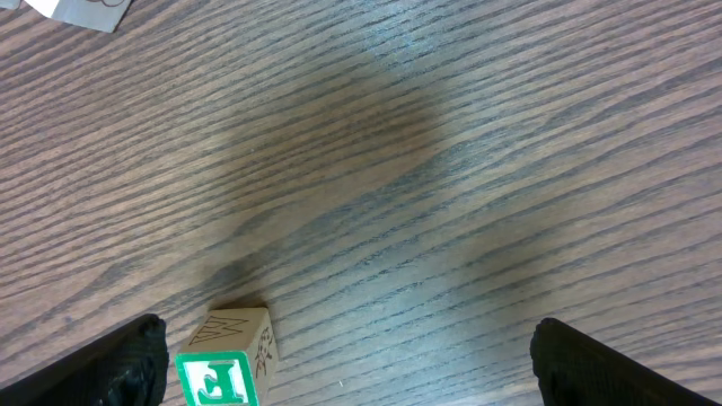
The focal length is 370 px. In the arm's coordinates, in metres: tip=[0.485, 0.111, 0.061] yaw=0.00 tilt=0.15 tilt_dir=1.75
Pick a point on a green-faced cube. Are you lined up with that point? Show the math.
Green-faced cube: at (227, 359)
Going straight down, the gripper lands at: (362, 241)
Gap right in the picture ≈ -0.052 m
Gap up in the picture ≈ -0.037 m
Picture right, in the arm's axes = (cos(yaw), sin(yaw)) = (cos(0.00), sin(0.00)) = (1.000, 0.000)
Picture up, in the arm's axes = (-sin(yaw), cos(yaw)) = (0.000, 1.000)
Move = gap right × picture right + gap up × picture up = -0.052 × (1.000, 0.000) + (-0.037) × (0.000, 1.000) = (-0.052, -0.037) m
Goal = tip + move = (0.485, 0.111) + (-0.052, -0.037) = (0.433, 0.074) m
Length of the move = √((-0.052)² + (-0.037)²) = 0.064 m
Lined up (within 0.02 m)? 0.064 ≥ 0.02, so no
